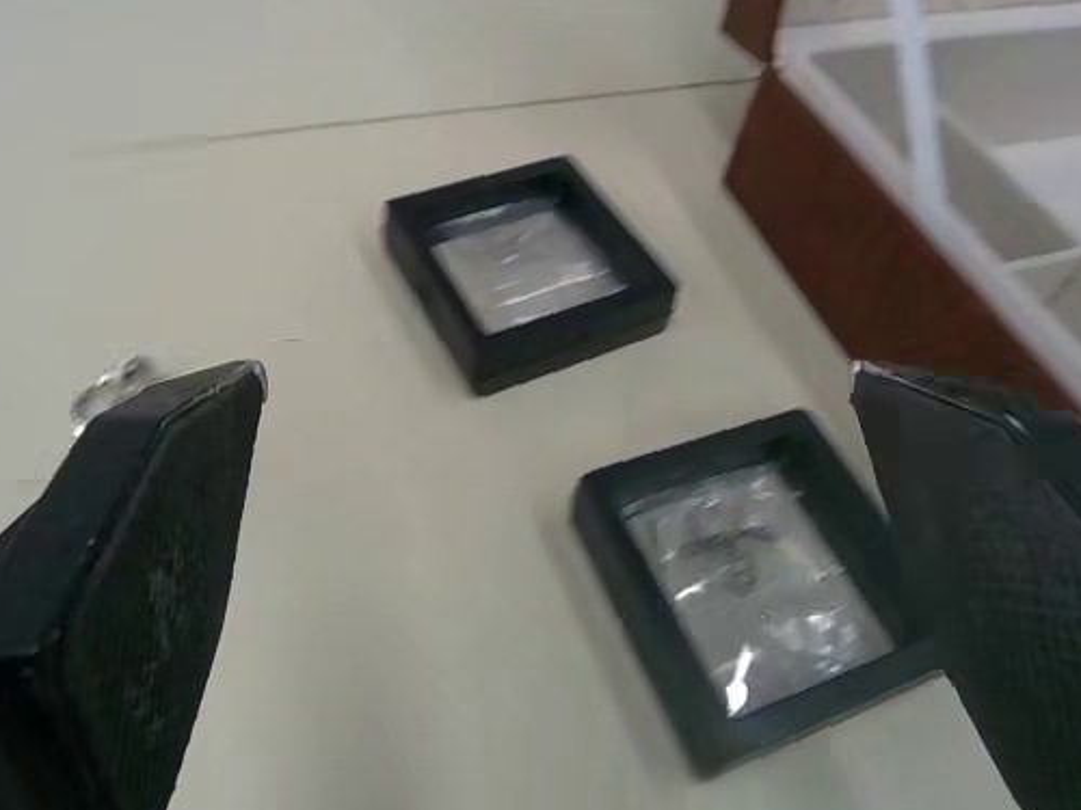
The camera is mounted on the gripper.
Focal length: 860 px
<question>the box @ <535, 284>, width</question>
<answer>approx. 66 millimeters</answer>
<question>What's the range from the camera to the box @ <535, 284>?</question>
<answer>approx. 261 millimeters</answer>
